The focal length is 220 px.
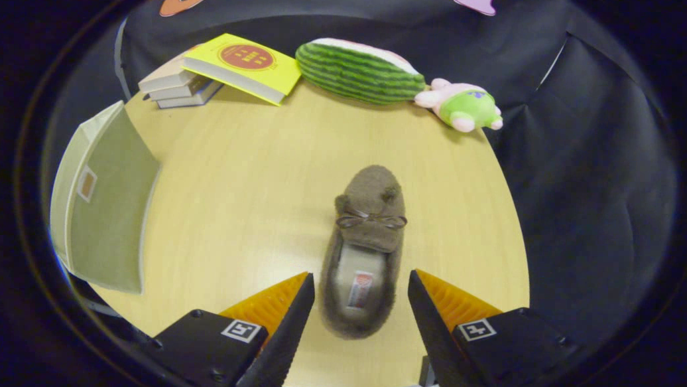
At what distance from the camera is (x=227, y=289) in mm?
223

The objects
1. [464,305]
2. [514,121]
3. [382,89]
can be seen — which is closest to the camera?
[464,305]

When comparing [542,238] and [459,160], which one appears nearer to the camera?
[459,160]

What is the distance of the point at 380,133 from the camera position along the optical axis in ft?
1.345

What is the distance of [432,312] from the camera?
89 millimetres

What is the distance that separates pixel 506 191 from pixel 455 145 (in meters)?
0.165

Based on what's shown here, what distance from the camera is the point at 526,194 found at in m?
0.653

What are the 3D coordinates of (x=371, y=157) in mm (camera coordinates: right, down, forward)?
(48, -71, 370)

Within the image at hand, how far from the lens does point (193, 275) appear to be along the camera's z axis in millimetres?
222

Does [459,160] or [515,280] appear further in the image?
[459,160]

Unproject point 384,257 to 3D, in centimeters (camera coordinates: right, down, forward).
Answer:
(4.3, 7.8, 21.8)

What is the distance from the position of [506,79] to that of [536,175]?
17.74 inches

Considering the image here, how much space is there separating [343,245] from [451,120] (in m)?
0.382

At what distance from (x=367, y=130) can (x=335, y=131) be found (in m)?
0.064

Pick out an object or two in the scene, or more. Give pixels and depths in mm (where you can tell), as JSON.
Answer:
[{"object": "yellow book", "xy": [244, 66], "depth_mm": 348}, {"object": "storage box", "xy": [103, 204]}, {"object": "fuzzy brown shoe", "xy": [363, 250], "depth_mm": 223}, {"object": "watermelon-slice plush", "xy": [357, 72], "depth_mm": 363}]

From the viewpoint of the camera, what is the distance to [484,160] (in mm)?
418

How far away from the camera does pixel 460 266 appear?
26.8 cm

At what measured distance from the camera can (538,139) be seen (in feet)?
1.868
